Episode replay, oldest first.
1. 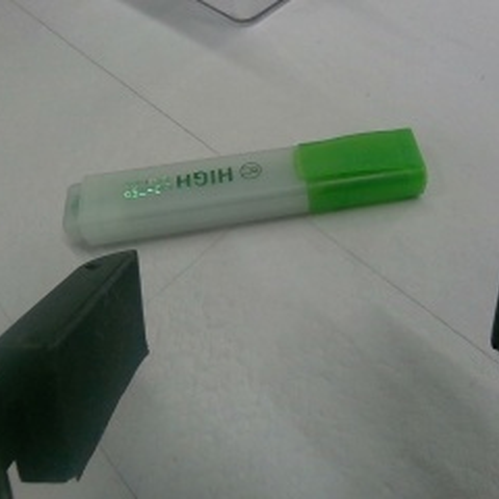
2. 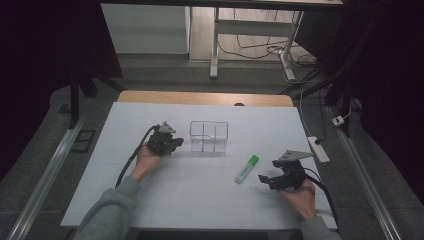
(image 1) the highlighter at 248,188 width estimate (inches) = 0.9
